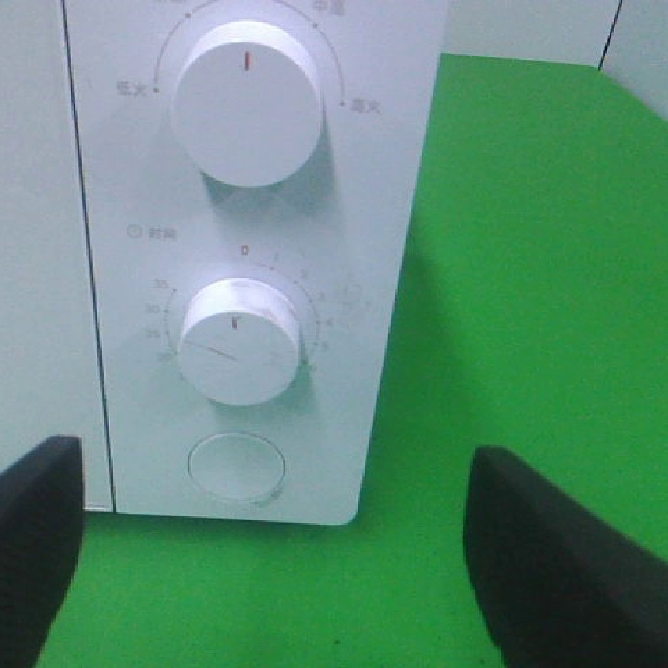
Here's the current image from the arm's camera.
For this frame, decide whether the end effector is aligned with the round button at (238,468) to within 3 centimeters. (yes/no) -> No
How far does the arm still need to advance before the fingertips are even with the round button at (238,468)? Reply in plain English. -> The approach depth from the fingertips to the round button at (238,468) is about 11.4 centimeters.
